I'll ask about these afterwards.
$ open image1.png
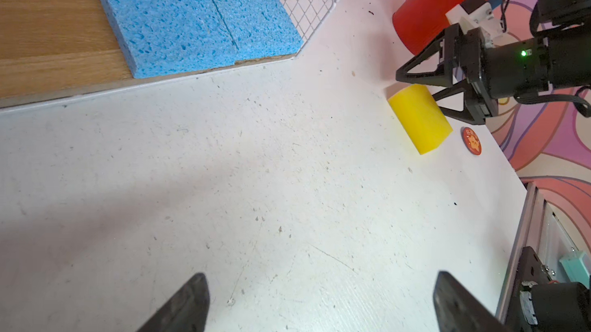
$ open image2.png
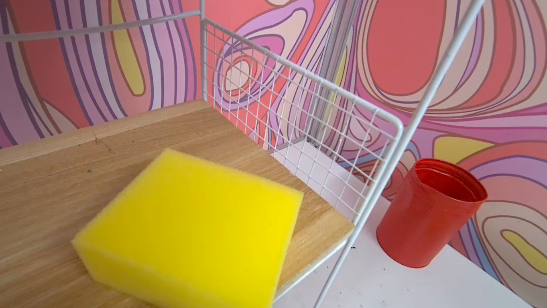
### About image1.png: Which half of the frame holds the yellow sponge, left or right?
right

